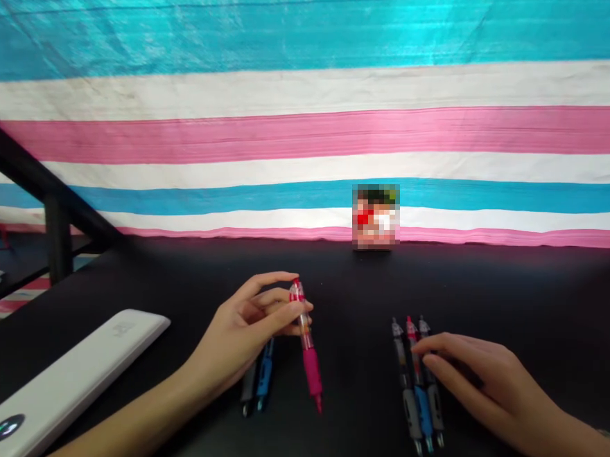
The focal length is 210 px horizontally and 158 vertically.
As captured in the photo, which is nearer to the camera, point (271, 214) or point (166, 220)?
point (271, 214)

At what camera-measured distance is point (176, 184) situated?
1.217 ft

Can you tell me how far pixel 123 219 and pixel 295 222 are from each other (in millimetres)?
339

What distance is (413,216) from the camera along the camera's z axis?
37.9cm

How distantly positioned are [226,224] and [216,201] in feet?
0.243

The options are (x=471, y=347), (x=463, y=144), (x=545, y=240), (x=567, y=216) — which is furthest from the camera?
(x=545, y=240)

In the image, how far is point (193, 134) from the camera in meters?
0.294

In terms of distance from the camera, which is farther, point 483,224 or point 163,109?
point 483,224

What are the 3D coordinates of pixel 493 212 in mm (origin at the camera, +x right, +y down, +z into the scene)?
(335, -35, 325)

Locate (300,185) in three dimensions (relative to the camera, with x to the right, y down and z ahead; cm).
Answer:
(-0.6, -9.7, 36.7)

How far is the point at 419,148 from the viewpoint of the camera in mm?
284

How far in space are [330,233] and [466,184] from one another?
0.273 meters

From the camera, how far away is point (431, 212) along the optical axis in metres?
0.362

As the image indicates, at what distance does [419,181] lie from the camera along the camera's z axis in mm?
326

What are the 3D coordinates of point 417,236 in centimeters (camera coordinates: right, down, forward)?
(23.2, 2.1, 40.7)

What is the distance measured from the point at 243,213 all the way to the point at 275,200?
0.245ft

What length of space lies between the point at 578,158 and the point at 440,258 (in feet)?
0.922

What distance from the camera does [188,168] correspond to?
1.116ft

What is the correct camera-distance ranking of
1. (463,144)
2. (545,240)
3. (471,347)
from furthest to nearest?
(545,240), (463,144), (471,347)

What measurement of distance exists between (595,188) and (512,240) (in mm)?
164

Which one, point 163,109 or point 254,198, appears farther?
point 254,198

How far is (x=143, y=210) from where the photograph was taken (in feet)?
1.498

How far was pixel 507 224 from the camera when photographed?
0.333m
